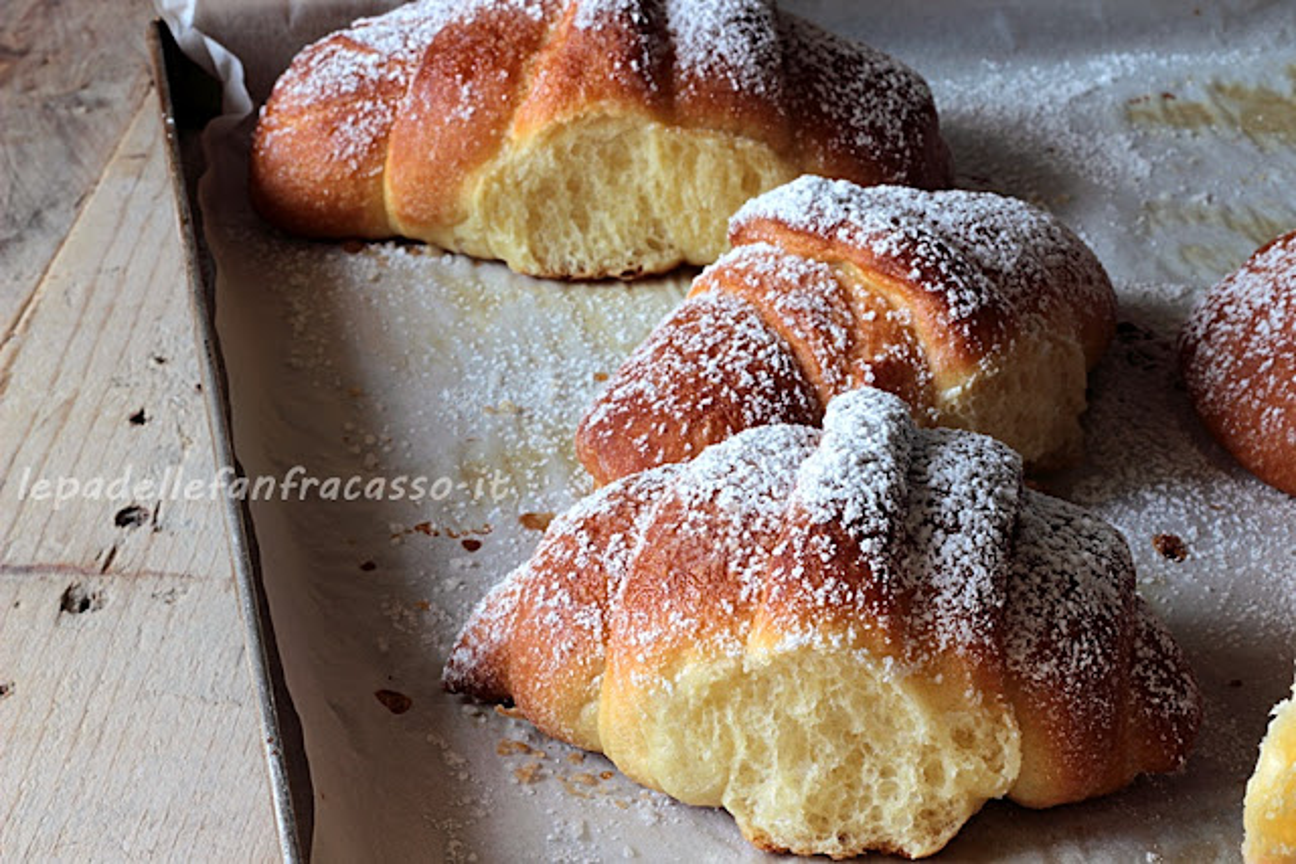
- depth reading for the baked pastry at [869, 322] (mm): 486
- lens-to-spot at [57, 104] distance (mm): 639
- which farther the spot at [794, 519] or the spot at [114, 144]: spot at [114, 144]
- the spot at [1171, 154] observed depth (mm): 607
